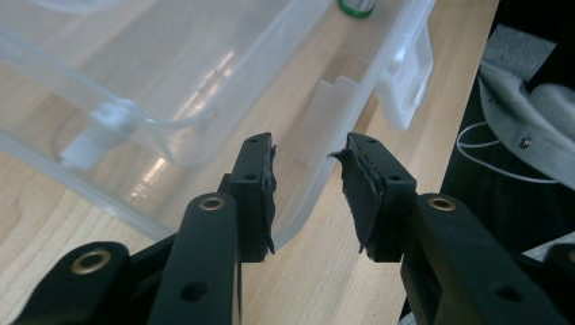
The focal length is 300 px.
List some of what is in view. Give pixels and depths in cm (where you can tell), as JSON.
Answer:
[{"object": "small green-rimmed cap", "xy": [357, 6]}, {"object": "latch", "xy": [407, 84], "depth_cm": 18.3}]

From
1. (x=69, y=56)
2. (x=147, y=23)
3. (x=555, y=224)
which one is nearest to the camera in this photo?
(x=555, y=224)

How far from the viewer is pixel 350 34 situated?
0.29 metres

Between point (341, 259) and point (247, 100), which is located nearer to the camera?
point (341, 259)

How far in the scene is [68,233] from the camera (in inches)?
7.38

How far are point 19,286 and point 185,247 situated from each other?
7.50 inches

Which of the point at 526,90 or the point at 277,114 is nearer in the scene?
the point at 277,114

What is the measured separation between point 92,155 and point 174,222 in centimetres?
7.9

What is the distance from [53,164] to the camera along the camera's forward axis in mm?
203

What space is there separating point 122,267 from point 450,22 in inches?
14.68

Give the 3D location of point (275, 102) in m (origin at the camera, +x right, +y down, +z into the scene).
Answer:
(-0.010, -0.051, 0.246)

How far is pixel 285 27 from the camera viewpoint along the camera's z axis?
279 mm

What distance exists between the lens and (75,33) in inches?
9.68

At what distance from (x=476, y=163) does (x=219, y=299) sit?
313 mm

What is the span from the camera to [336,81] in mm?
257

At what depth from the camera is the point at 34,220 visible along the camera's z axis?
7.40 inches

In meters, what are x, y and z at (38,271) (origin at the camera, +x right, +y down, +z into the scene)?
(-0.151, 0.066, 0.177)

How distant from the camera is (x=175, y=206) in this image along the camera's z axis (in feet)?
0.67
